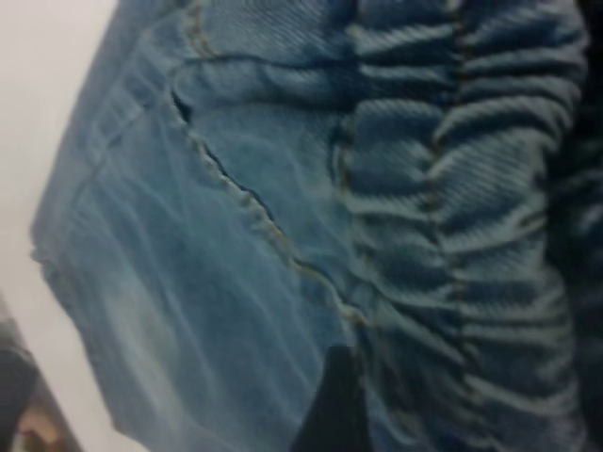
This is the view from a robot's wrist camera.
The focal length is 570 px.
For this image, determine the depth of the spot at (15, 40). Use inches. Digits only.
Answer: 13.3
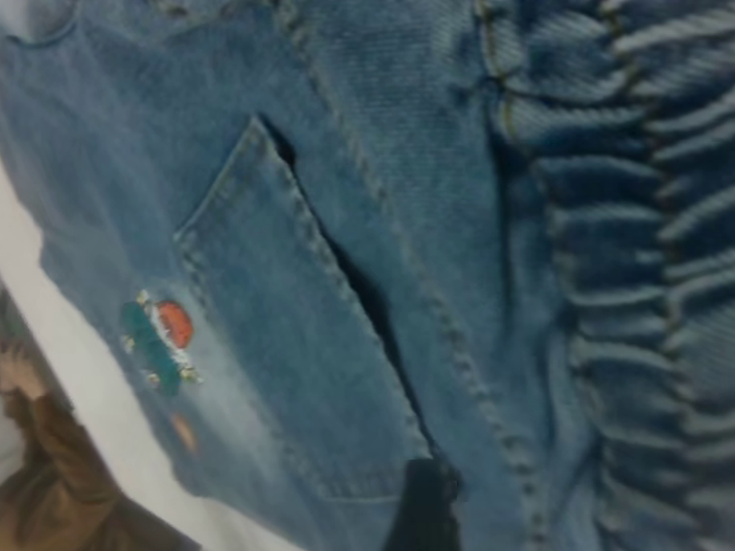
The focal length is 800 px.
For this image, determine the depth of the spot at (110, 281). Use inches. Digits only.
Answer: 17.6
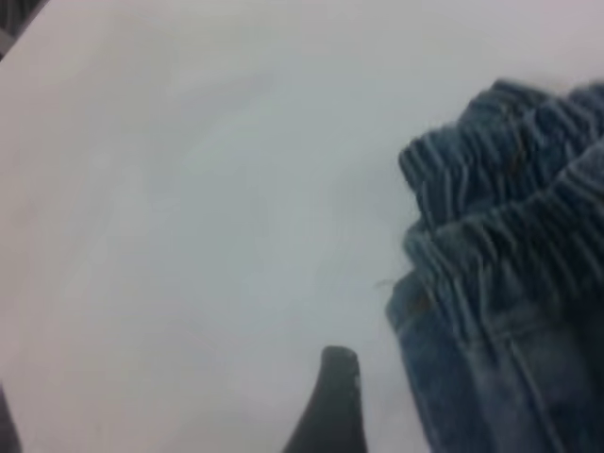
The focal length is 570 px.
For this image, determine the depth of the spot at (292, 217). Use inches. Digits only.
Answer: 12.2
